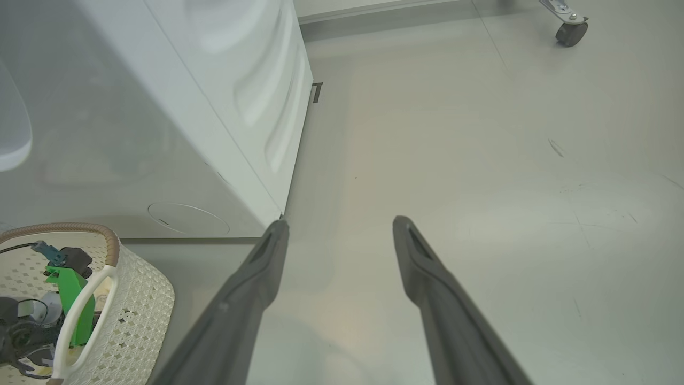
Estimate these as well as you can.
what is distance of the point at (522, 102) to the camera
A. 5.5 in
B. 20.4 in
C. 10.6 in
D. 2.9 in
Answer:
B
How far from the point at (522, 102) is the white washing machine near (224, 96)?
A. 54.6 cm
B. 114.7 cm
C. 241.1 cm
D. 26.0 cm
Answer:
A
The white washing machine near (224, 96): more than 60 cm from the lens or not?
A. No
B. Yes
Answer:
A
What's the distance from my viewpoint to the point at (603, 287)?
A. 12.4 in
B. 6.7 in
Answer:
A
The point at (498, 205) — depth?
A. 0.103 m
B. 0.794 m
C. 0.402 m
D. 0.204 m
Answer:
C
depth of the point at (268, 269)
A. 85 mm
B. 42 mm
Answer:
A
